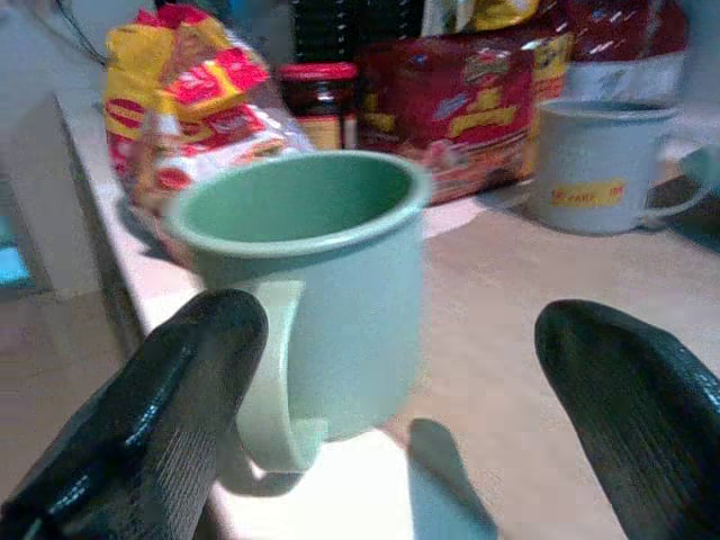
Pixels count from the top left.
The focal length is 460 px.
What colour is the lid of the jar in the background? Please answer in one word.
Red
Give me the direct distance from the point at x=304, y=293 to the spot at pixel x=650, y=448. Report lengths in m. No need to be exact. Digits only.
0.09
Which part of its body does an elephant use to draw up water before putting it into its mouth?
An elephant uses its trunk to draw up water.
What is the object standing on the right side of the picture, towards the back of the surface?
It is a pale mug with a small yellow and red label on its side.
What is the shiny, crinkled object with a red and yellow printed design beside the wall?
It is a packaged product in a plastic bag.
